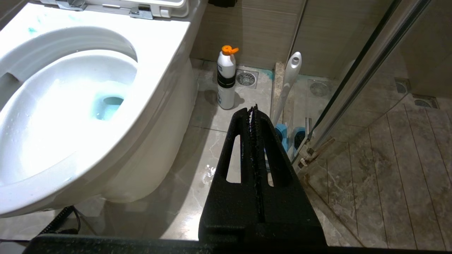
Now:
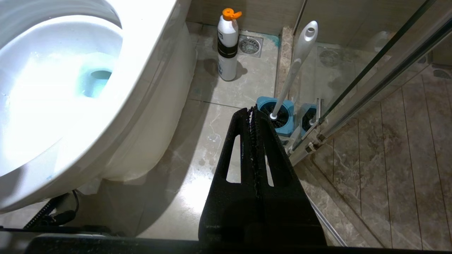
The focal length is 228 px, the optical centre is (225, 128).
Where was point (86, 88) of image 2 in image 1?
[99, 111]
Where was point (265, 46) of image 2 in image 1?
[260, 78]
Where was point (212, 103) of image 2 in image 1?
[212, 129]
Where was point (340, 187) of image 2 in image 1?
[336, 208]
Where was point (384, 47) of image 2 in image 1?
[351, 69]
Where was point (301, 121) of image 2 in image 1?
[294, 141]
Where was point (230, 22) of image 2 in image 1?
[228, 57]
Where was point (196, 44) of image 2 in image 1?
[198, 77]
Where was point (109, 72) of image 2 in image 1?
[121, 99]
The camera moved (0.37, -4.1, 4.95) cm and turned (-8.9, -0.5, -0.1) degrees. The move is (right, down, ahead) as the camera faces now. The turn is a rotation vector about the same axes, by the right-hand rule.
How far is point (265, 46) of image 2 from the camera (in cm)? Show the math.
In image 1: (260, 78)
Lens distortion: small
Without the rotation = (260, 78) rotated by (8.9, 0.5, 0.1) degrees = (264, 39)
Shift in y = 39 - 46 = -7 px, too small to triangulate
Depth by eye: about 91.5 cm
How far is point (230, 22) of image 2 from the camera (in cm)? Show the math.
In image 1: (228, 57)
Lens distortion: small
Without the rotation = (228, 57) rotated by (8.9, 0.5, 0.1) degrees = (230, 16)
Shift in y = 16 - 22 = -6 px, too small to triangulate
Depth by eye: about 62.7 cm
